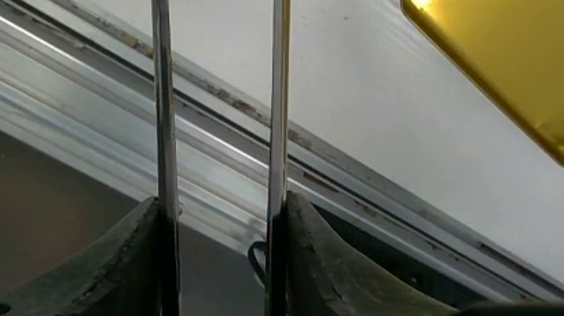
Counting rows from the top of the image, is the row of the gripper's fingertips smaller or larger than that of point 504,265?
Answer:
smaller
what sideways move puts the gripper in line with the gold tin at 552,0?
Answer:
right by 6.7in
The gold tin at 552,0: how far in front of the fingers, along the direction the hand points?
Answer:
approximately 6.3in
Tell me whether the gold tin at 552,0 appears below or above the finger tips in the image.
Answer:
above
